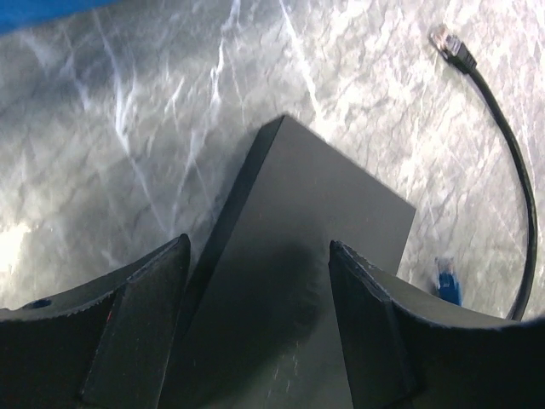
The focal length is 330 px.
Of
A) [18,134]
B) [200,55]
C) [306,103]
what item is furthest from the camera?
[306,103]

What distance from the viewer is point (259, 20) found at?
6.98 inches

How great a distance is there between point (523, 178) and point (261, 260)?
28.5 cm

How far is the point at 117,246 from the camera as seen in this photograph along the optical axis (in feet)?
0.462

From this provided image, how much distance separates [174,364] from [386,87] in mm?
204

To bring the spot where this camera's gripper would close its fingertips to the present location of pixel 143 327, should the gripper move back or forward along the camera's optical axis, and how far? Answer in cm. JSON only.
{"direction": "back", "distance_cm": 5.0}

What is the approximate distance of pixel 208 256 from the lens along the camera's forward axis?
0.146 m

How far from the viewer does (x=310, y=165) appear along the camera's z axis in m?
0.157

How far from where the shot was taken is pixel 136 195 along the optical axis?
145mm

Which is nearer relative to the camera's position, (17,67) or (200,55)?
(17,67)

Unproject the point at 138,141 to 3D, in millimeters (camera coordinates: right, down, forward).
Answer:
(-59, -29, 146)

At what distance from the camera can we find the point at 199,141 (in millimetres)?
160

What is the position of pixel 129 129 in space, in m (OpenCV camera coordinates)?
(-0.062, -0.034, 0.145)

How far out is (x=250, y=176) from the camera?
0.493 feet

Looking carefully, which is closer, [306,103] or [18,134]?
[18,134]

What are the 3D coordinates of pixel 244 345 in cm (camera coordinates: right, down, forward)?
(-1.1, 5.7, 13.5)

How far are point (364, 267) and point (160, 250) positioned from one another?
7.4cm

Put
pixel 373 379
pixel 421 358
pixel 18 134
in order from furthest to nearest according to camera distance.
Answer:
pixel 18 134, pixel 373 379, pixel 421 358

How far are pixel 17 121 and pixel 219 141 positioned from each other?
3.19 inches

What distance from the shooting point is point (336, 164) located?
0.165 meters

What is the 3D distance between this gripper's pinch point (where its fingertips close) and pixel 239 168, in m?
0.043

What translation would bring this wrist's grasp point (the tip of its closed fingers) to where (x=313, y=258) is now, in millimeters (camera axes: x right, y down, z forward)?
(25, 6, 4)

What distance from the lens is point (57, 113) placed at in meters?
0.132

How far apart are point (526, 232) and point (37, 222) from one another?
0.369 meters

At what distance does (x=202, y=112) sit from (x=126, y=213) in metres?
0.059

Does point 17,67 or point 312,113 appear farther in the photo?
point 312,113

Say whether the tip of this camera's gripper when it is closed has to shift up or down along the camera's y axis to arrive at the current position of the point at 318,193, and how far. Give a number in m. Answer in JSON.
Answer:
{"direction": "up", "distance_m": 0.024}
